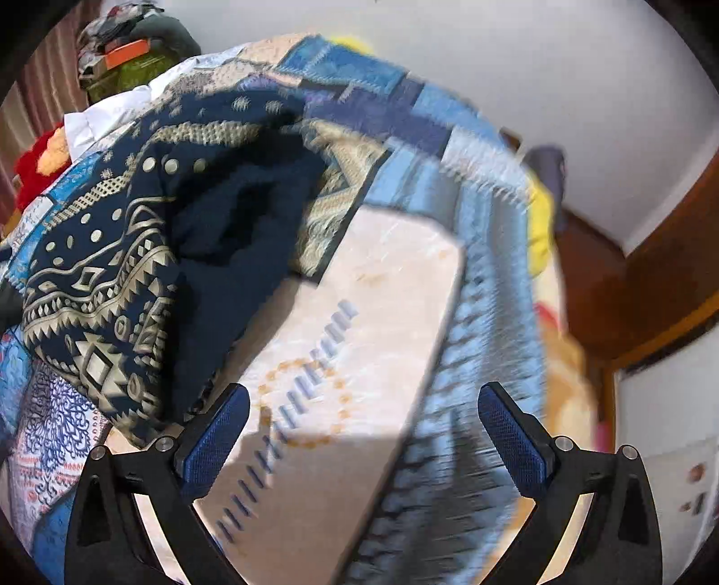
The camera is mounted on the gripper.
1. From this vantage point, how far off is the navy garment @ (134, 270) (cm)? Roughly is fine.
10 cm.
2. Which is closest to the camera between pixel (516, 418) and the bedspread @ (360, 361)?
Pixel (516, 418).
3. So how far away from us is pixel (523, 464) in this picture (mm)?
61 mm.
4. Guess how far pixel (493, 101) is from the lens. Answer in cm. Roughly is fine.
97 cm.
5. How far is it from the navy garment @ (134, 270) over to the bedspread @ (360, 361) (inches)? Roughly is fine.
5 in.
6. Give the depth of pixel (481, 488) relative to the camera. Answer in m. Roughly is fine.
0.11 m.
